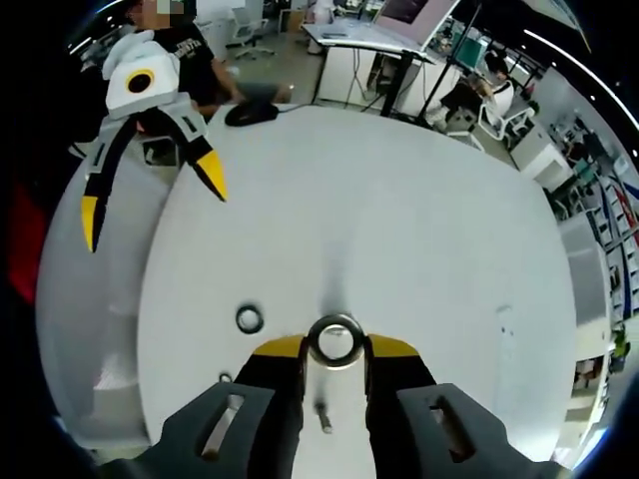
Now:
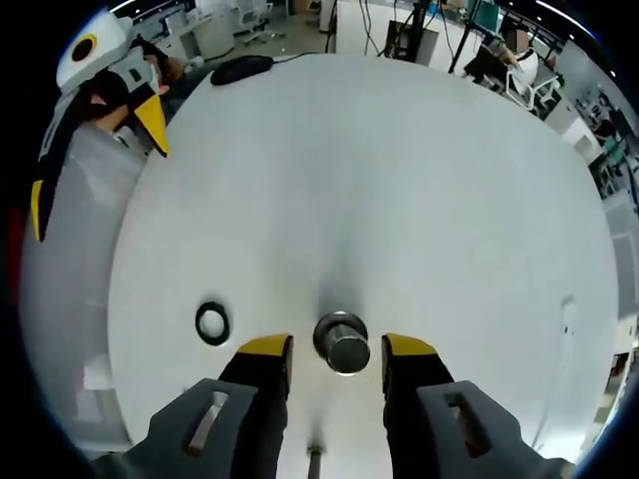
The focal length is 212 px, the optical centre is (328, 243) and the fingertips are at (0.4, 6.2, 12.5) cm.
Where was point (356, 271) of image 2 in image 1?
[347, 284]
